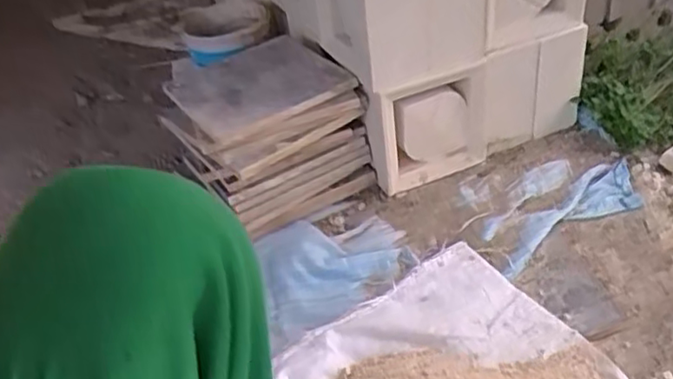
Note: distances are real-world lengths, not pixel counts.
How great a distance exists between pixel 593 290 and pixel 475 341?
0.202 metres

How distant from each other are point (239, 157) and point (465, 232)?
1.196ft

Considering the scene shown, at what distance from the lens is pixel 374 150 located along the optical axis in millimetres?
1077

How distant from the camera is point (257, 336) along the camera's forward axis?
37.9 centimetres

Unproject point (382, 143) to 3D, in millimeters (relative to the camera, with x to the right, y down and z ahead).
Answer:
(77, -75, 1067)

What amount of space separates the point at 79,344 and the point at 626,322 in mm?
755

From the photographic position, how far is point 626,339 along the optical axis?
82.0 centimetres

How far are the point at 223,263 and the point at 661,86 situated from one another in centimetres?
117.7

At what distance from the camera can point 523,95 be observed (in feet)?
3.690

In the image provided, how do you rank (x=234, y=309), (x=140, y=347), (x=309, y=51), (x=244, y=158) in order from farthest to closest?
(x=309, y=51)
(x=244, y=158)
(x=234, y=309)
(x=140, y=347)

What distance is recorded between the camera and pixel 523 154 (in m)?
1.158

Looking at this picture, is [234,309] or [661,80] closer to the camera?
[234,309]

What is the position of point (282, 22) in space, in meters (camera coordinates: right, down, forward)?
(-0.104, -0.331, 1.323)

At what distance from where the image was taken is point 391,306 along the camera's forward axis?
889 mm

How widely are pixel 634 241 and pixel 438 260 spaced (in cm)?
31.8

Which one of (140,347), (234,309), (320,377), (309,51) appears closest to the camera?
(140,347)

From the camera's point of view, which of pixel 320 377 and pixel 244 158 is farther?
pixel 244 158

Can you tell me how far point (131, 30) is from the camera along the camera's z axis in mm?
1721

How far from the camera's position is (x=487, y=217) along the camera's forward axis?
1026 millimetres

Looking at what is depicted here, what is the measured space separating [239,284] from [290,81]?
27.77 inches

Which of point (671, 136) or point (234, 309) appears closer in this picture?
point (234, 309)

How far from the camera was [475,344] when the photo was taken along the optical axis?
2.723ft

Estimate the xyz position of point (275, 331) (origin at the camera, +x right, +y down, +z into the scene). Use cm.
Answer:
(-8.4, 19.9, 89.8)
